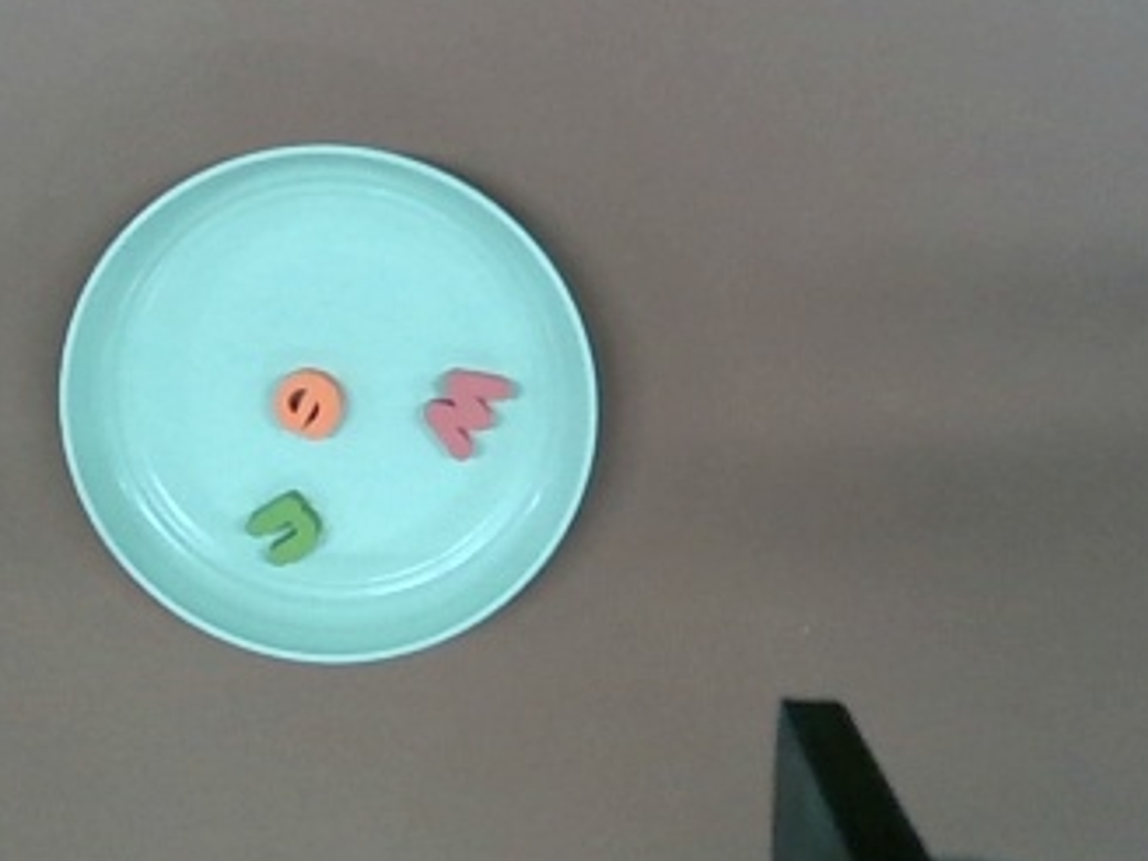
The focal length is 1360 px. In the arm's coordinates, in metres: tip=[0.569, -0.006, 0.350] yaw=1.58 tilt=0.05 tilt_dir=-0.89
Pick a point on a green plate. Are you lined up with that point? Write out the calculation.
Green plate: at (176, 337)
Spot straight below the gripper: (475, 263)
Offset right in the image: about -0.113 m
Offset up in the image: about -0.028 m
Image right, in the arm's axes = (cos(yaw), sin(yaw)) = (cos(1.58), sin(1.58)) = (-0.009, 1.000)
Image up, in the arm's axes = (-sin(yaw), cos(yaw)) = (-1.000, -0.009)
Move = offset right * image right + offset up * image up = -0.113 * (-0.009, 1.000) + (-0.028) * (-1.000, -0.009) = (0.029, -0.113) m
New position = tip + move = (0.569, -0.006) + (0.029, -0.113) = (0.598, -0.119) m
Length of the move = sqrt(0.029^2 + (-0.113)^2) = 0.117 m
Lined up (within 0.02 m)? 0.117 >= 0.02, so no
